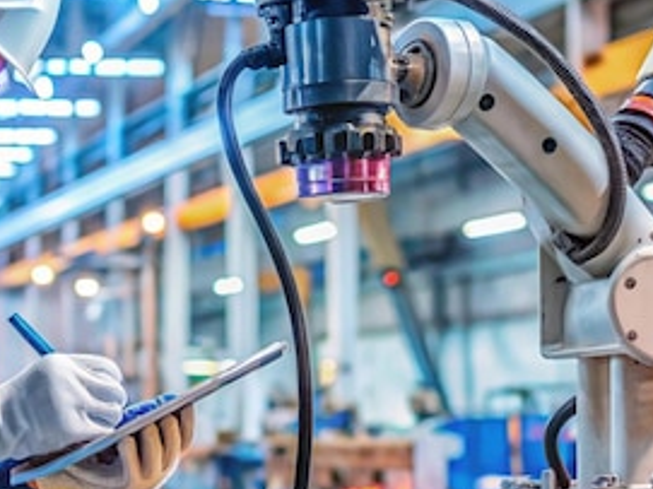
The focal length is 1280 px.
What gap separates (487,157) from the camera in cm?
148

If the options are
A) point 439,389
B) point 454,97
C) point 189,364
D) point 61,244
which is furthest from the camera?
point 61,244

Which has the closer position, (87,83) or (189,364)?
(189,364)

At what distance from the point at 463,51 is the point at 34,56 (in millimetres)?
604

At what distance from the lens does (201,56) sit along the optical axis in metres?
11.7

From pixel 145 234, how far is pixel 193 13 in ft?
8.05

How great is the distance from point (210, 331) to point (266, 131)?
13913mm

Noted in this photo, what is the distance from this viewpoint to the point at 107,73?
11.8 meters

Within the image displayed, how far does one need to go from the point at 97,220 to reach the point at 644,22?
8.19 meters

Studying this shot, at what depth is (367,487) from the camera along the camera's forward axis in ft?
23.1

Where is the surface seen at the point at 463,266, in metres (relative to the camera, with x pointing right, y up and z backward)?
(1.64, -0.26, -15.40)

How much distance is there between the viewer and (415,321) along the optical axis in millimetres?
12837

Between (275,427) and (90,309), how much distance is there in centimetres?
808

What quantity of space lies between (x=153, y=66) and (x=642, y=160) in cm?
1111

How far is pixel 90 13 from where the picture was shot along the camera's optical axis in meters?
12.4

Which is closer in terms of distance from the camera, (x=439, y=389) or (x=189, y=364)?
(x=189, y=364)

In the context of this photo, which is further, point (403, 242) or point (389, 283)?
point (403, 242)

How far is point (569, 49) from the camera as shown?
5.79 metres

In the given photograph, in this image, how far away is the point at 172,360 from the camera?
1108 cm

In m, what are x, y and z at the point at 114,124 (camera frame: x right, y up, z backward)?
(-2.03, 1.15, -12.21)

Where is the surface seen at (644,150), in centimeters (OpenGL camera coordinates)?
(40, 12, -161)

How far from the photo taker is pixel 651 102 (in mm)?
1676

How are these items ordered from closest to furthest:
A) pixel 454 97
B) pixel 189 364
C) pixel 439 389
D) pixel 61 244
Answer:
pixel 454 97, pixel 189 364, pixel 439 389, pixel 61 244
